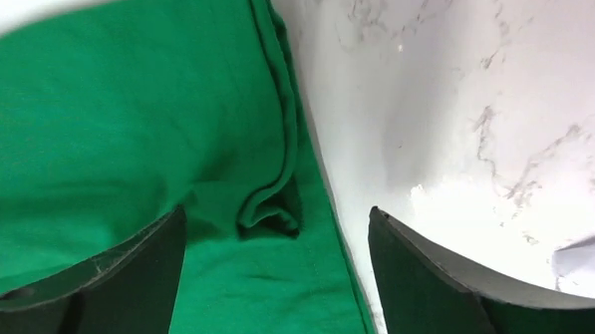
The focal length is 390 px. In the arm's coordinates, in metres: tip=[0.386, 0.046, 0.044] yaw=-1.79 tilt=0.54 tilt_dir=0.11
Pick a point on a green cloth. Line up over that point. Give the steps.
Green cloth: pixel (114, 114)
Going straight down, the gripper lands at: (286, 194)
Error right in the picture: about -0.076 m
Error up in the picture: about 0.033 m
Picture right, in the arm's axes = (cos(yaw), sin(yaw)) = (cos(-1.79), sin(-1.79)) = (-0.217, -0.976)
Picture up, in the arm's axes = (-sin(yaw), cos(yaw)) = (0.976, -0.217)
Move = error right * picture right + error up * picture up = -0.076 * (-0.217, -0.976) + 0.033 * (0.976, -0.217) = (0.049, 0.067) m
Target = tip + move = (0.386, 0.046) + (0.049, 0.067) = (0.435, 0.113) m
Distance to move = sqrt(0.049^2 + 0.067^2) = 0.083 m
Lined up before moving (within 0.02 m)? 0.083 >= 0.02, so no
